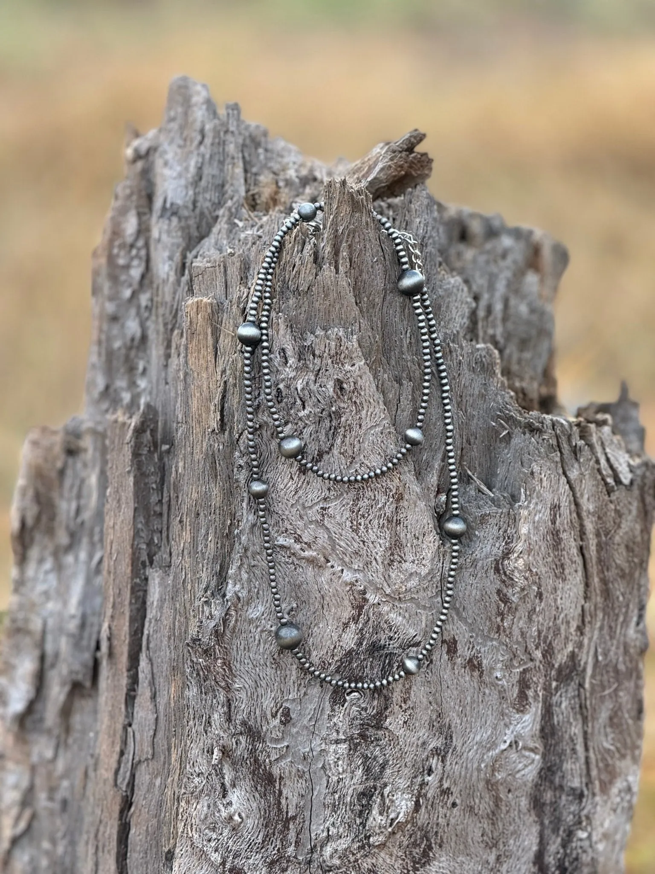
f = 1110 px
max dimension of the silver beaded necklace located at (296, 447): 23.0 centimetres
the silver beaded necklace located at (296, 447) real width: 9.6 centimetres
